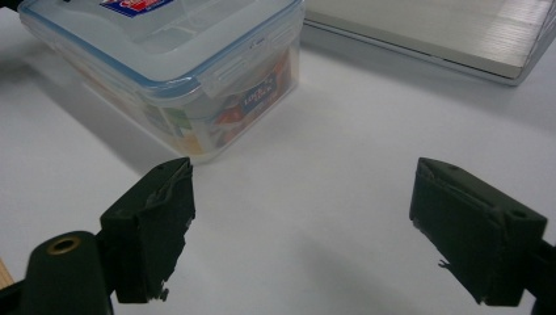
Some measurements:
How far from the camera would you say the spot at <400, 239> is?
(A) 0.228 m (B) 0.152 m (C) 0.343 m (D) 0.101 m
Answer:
B
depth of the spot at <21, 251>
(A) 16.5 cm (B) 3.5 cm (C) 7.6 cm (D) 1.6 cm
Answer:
A
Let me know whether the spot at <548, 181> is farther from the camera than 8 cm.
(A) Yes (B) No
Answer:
A
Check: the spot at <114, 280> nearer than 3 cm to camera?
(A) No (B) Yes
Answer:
A
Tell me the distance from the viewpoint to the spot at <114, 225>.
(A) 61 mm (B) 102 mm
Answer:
A
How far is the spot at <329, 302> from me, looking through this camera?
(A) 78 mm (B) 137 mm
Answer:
B
